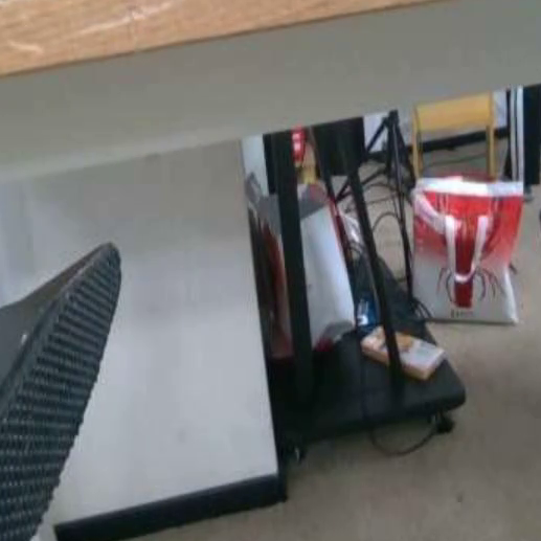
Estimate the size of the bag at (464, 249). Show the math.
Actual size ≈ 26.3 cm
Edge pixels: (413, 247), (511, 252)
Size in the image = √((511 - 413)² + (252 - 247)²) = 98 px
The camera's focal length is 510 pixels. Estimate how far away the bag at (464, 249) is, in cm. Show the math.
Depth = focal length · actual size / size in the image = 510 · 26.3 / 98 = 136.9 cm
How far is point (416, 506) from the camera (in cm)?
97.6
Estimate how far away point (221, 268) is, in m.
0.923
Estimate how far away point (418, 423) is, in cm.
116.7
